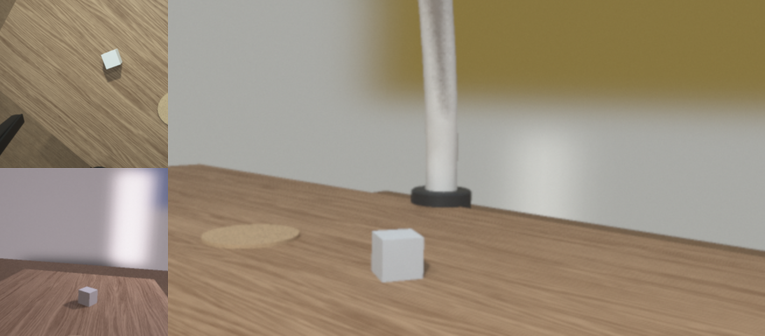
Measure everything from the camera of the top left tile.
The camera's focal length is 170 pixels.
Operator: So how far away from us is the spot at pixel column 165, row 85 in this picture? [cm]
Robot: Around 38.4 centimetres.
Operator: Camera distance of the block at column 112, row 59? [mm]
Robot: Around 376 millimetres.
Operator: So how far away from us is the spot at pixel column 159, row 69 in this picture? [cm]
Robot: Around 37.9 centimetres.
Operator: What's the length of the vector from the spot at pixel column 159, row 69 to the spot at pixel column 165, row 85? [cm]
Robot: Around 4.3 centimetres.
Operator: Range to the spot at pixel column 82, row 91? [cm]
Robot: Around 46.3 centimetres.
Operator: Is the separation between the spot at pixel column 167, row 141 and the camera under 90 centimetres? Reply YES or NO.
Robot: YES.
